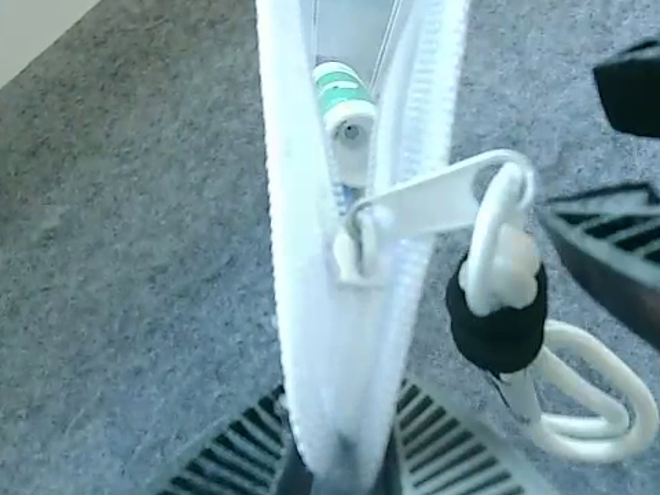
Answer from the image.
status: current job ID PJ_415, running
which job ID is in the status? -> PJ_415
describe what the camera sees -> A close-up of a partly open white zipper with a corded pull, held over a grey textured surface by a ribbed gripper, with a white and green item visible through the opening.
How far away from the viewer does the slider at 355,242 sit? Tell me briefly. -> The slider at 355,242 has a depth from the camera of 0.106 m.
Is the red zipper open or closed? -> The zipper is white, and it's partly open.
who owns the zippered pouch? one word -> Unknown
